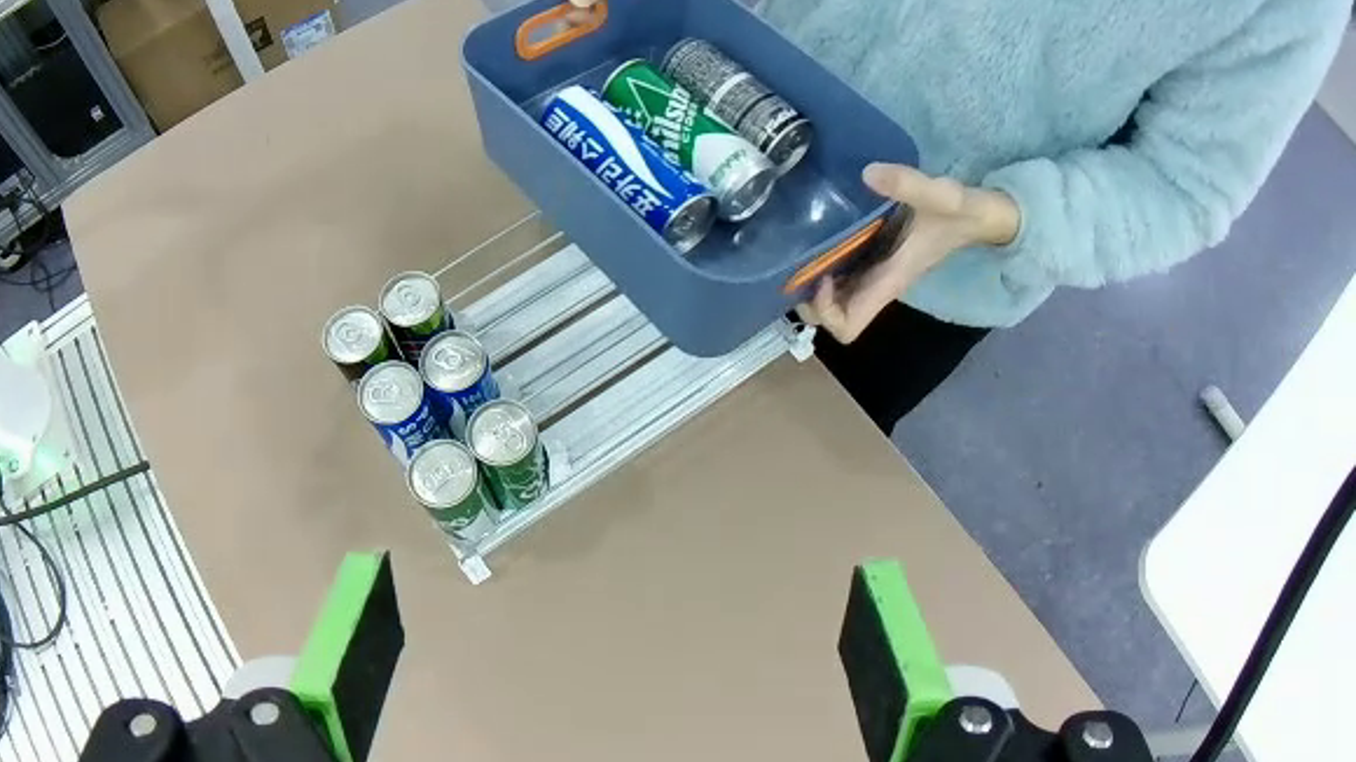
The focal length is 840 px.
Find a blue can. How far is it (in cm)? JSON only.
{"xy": [679, 206], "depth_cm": 54.2}
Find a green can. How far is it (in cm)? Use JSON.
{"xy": [739, 176], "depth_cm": 55.4}
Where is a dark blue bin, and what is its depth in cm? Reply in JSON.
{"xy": [709, 298], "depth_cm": 49.9}
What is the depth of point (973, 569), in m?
0.69
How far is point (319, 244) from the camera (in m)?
0.85
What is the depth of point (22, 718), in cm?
74.0
